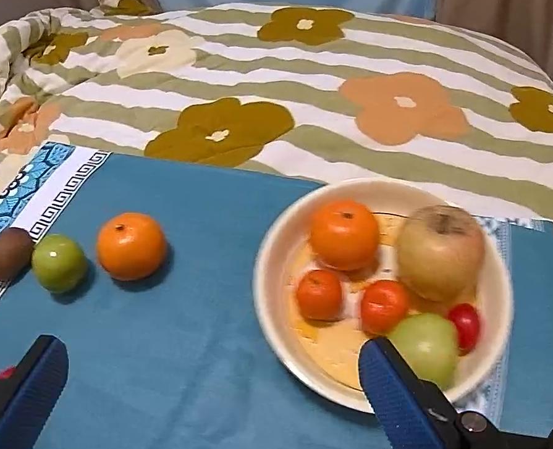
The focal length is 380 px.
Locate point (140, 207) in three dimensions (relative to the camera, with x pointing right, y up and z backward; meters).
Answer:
(-0.139, 0.018, -0.373)

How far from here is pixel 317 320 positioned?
0.276m

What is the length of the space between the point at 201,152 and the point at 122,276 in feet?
1.493

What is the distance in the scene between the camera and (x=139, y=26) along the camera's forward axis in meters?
1.110

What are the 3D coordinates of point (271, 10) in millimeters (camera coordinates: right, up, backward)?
(10, 700, -1104)

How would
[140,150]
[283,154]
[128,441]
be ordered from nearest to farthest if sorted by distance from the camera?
[128,441] < [283,154] < [140,150]

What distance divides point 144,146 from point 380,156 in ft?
1.566

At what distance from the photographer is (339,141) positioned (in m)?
0.699

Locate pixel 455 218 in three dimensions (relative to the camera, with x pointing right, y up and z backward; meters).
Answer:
(0.131, 0.005, -0.255)

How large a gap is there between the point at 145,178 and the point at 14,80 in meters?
0.890

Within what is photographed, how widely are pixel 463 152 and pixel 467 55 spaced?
0.419 m

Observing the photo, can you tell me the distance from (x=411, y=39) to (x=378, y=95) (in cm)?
31.2

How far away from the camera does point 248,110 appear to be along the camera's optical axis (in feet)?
2.526

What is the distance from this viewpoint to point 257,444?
0.739ft

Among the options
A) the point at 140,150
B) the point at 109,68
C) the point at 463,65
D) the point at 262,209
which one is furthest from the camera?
the point at 109,68

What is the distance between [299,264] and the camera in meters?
0.308

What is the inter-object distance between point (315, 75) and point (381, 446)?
31.34 inches

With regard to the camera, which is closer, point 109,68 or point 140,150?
point 140,150

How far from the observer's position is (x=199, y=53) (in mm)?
980

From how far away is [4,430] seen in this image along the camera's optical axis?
0.057 meters

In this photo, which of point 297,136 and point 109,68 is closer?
point 297,136

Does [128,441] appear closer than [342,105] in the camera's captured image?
Yes

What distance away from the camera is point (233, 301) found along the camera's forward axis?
29.8cm
